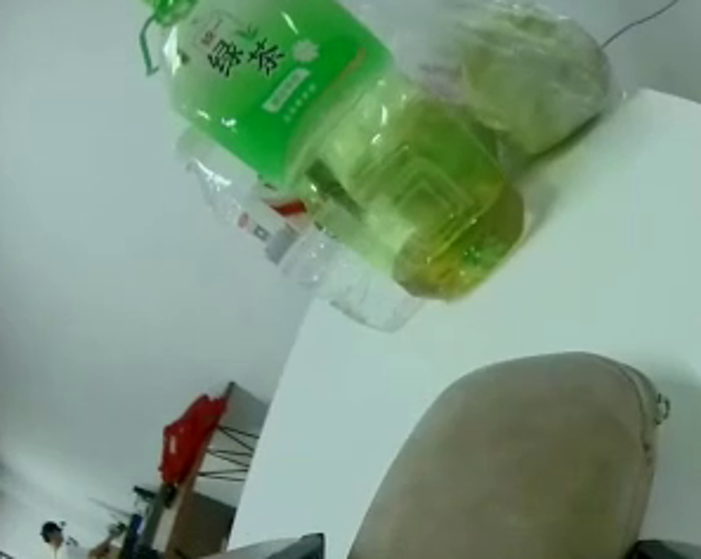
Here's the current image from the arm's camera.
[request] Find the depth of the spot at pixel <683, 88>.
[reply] ~54.7 cm
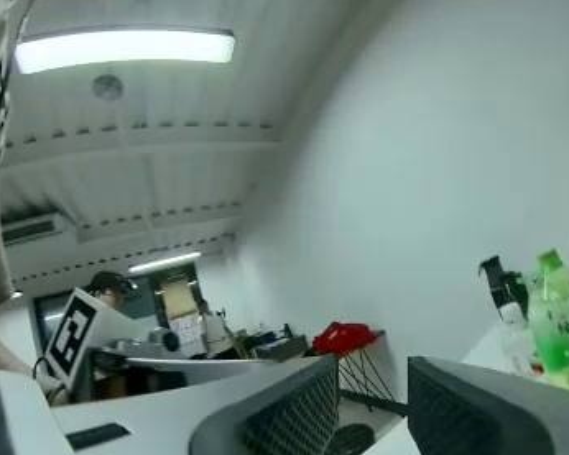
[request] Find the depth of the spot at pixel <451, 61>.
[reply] ~84.6 cm
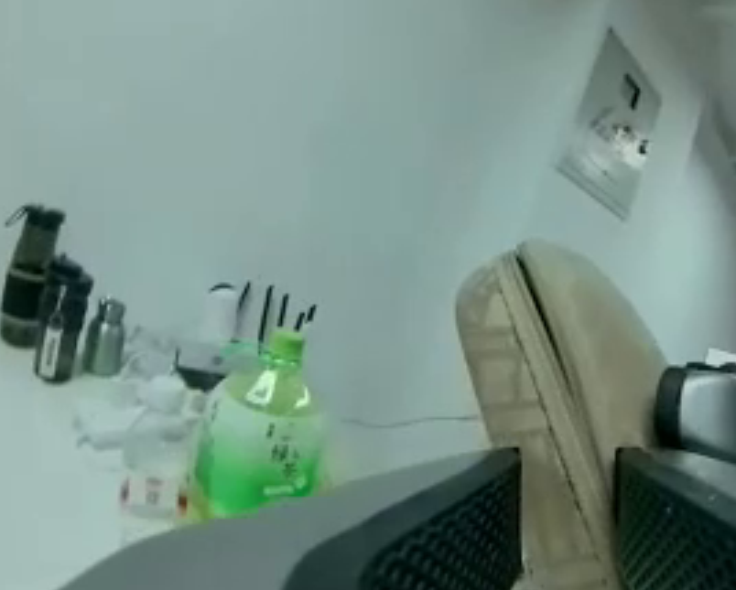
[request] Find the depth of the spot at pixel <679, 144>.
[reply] ~141.1 cm
